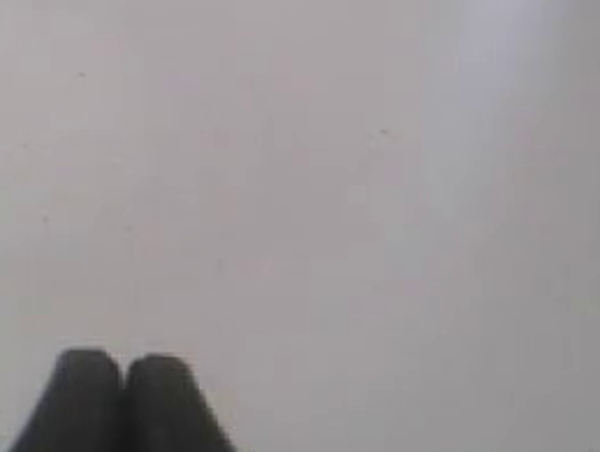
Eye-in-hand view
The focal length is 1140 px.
> What is the true 3D distance from the point at column 413, row 309 to the point at column 149, row 124?
[1] 52.1 centimeters
[2] 108.5 centimeters
[3] 25.0 centimeters
[4] 12.0 centimeters
[4] 12.0 centimeters
> The point at column 339, row 119 is how far from the point at column 584, row 429?
[1] 15.2 centimeters
[2] 22.7 centimeters
[1] 15.2 centimeters
> Of the two, the point at column 584, row 429 and the point at column 149, row 124, which one is farther back?
[1] the point at column 584, row 429
[2] the point at column 149, row 124
[2] the point at column 149, row 124
